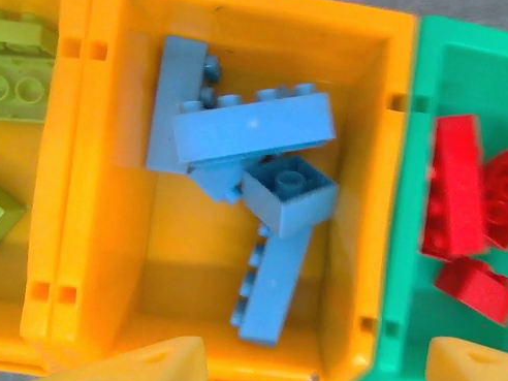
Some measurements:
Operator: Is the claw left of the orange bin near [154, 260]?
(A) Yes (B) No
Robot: B
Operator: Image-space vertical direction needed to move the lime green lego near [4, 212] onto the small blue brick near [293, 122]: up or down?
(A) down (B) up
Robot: B
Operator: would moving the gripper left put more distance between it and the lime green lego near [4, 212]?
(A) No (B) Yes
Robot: A
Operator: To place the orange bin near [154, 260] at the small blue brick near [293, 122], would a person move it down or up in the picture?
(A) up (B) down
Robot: A
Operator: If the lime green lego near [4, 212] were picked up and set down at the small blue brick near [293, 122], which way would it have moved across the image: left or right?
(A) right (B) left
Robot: A
